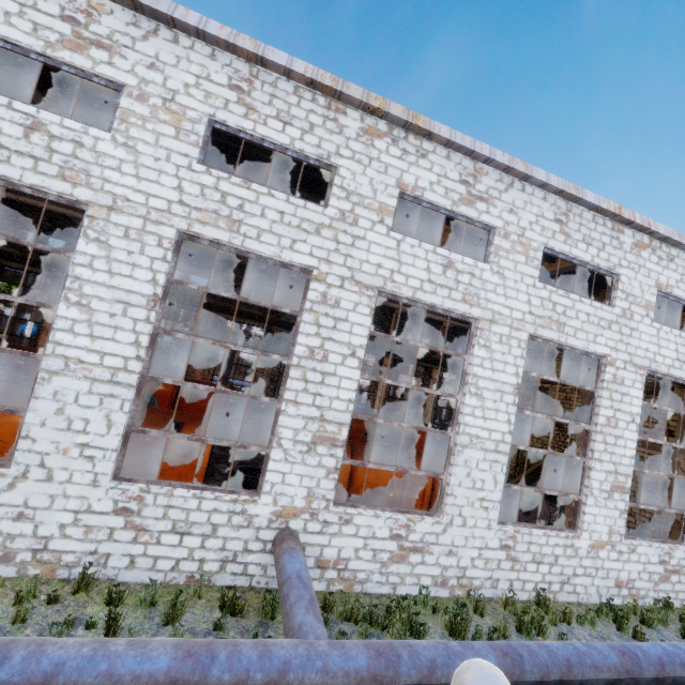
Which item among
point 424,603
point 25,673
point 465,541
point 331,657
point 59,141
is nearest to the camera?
point 25,673

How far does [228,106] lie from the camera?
738cm

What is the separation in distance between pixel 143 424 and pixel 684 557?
1679 centimetres

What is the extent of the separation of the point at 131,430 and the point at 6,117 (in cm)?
624

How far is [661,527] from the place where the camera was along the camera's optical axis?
1578 centimetres

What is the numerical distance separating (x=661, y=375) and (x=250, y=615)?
13.3 meters

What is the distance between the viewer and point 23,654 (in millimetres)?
3506

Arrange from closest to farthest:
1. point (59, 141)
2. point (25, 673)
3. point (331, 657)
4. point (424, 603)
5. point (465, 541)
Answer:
1. point (25, 673)
2. point (331, 657)
3. point (59, 141)
4. point (424, 603)
5. point (465, 541)

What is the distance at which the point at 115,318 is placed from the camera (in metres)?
6.67

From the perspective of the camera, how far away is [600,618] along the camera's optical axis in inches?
348

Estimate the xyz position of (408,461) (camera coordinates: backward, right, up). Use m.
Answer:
(-11.74, 2.26, -4.09)

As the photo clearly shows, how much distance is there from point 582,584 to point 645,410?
1229 centimetres

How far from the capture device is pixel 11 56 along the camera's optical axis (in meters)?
8.30

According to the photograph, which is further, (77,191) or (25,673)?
(77,191)

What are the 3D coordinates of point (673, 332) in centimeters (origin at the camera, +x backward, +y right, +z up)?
(-1085, 1050, 32)

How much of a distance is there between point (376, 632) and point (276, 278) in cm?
2216

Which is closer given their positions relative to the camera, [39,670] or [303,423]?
[39,670]

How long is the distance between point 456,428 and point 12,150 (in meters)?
11.0

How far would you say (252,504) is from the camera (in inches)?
285

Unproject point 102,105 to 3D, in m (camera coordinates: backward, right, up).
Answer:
(-10.66, -7.48, 7.38)

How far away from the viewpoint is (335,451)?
7773 mm

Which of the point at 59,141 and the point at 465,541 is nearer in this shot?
the point at 59,141

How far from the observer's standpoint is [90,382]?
652 cm
